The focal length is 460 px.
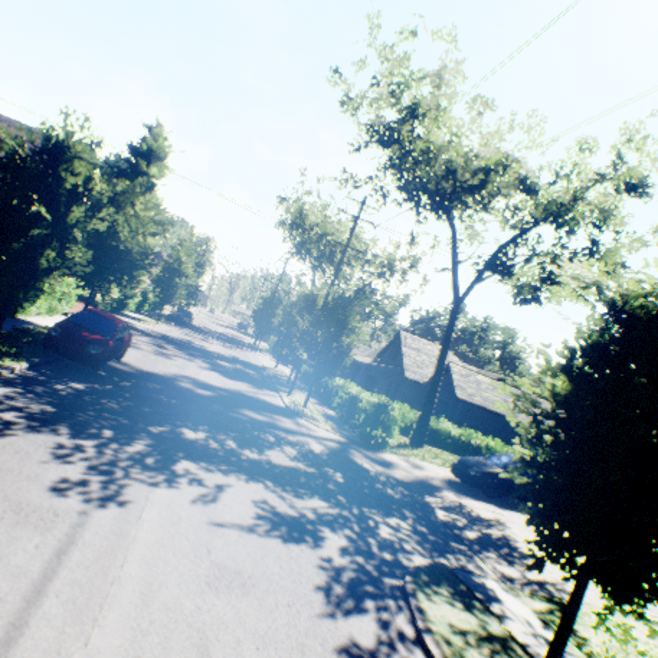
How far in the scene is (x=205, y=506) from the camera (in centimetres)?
819

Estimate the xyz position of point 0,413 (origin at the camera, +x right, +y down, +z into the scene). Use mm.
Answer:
(-6368, 1653, 8340)

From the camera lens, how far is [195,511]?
7.81m

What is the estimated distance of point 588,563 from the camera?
622 cm

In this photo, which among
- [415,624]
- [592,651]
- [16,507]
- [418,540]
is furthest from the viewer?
[418,540]

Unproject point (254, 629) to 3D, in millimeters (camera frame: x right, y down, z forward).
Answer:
(-926, 3628, 5562)

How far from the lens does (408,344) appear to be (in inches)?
1876

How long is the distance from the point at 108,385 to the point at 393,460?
11.8 metres

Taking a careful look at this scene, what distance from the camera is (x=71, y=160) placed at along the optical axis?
11.5 meters

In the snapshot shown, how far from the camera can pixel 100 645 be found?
4.31 m

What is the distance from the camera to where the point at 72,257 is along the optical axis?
458 inches

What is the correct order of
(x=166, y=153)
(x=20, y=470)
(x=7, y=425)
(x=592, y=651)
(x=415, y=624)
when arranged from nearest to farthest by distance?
(x=20, y=470) → (x=415, y=624) → (x=7, y=425) → (x=592, y=651) → (x=166, y=153)

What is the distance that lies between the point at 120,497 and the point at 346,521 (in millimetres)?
5122

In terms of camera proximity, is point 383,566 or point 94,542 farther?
point 383,566

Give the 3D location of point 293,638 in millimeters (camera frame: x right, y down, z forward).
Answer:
(-470, 3813, 5736)

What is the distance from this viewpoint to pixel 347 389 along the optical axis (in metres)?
25.8

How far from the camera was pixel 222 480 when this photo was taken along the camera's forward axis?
9737 mm

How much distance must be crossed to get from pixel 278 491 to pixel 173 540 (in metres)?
4.01

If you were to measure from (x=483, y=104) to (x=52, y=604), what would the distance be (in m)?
23.2

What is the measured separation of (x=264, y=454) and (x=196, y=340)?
2600cm

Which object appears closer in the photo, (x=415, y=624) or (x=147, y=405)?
(x=415, y=624)

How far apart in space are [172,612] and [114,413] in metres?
6.92
